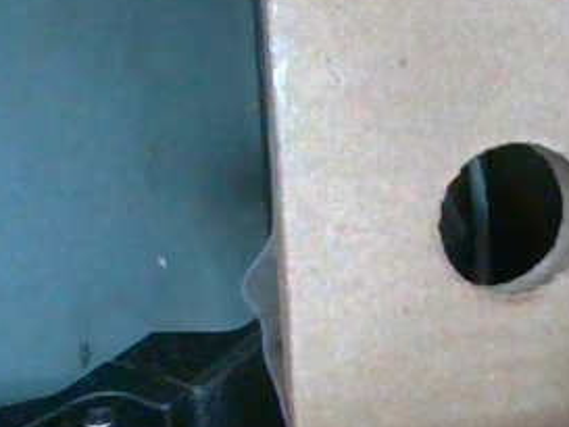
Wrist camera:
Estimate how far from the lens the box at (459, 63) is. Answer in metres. 0.113 m
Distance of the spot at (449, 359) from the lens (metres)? 0.117 m
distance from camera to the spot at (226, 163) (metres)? 0.271 m
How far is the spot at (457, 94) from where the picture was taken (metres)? 0.113 m
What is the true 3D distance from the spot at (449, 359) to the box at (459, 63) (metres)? 0.038 m
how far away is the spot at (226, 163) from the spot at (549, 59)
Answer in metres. 0.165 m
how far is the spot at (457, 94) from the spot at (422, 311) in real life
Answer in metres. 0.028 m
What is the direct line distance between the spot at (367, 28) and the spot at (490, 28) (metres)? 0.016 m
